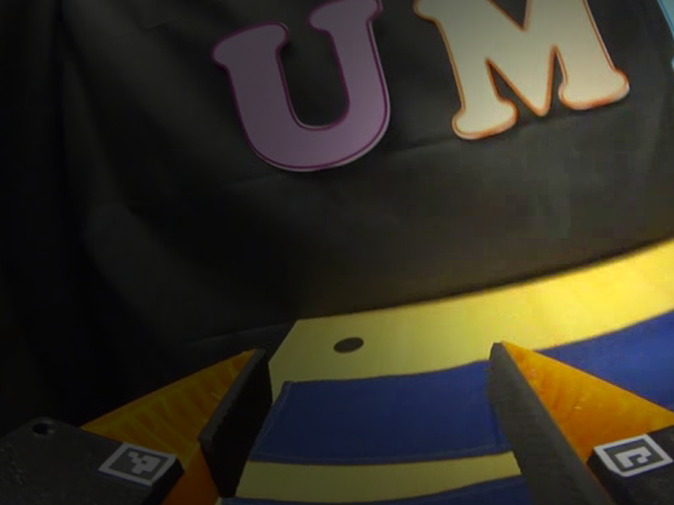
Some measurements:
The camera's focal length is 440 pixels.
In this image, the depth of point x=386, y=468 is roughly 39.3cm.
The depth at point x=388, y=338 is 70.2cm.
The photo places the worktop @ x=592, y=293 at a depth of 60.8cm.
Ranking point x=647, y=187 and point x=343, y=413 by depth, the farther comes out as point x=647, y=187.
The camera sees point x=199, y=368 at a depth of 91.1cm.
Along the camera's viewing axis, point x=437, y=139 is 65.5cm out.
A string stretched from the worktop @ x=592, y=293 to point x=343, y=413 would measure 42.9cm.
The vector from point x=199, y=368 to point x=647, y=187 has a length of 98.9cm.
